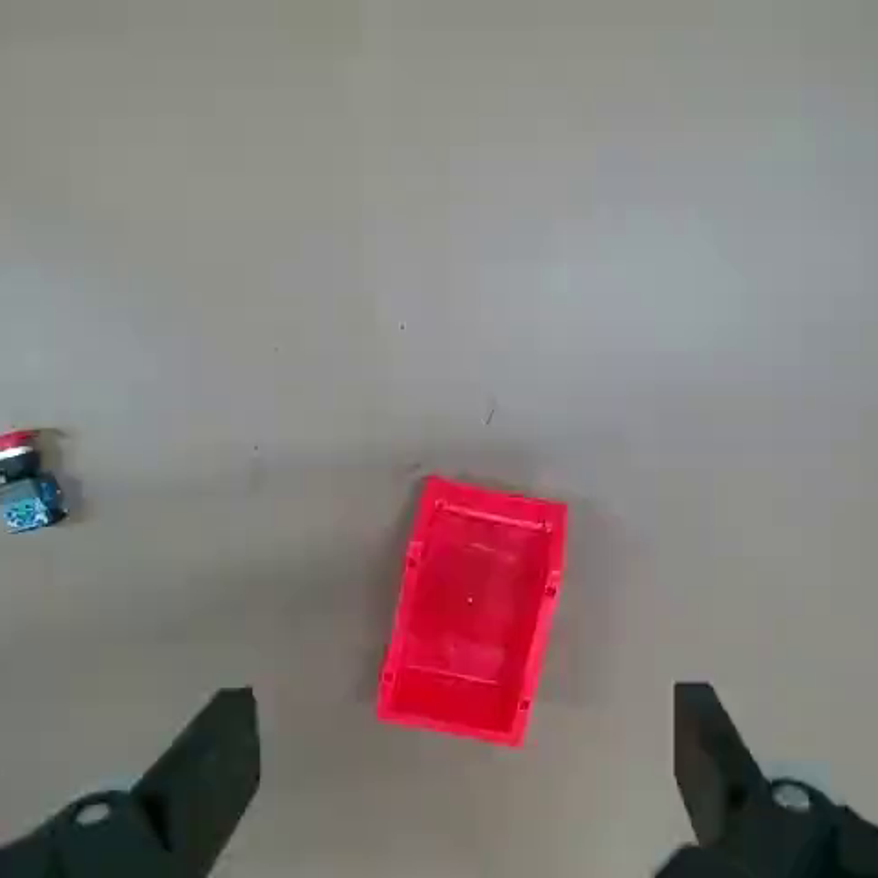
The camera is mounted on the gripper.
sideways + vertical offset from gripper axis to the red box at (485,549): 1.3 cm to the left and 7.9 cm down
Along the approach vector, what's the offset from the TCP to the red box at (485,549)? 40.7 cm
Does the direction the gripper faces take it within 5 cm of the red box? no
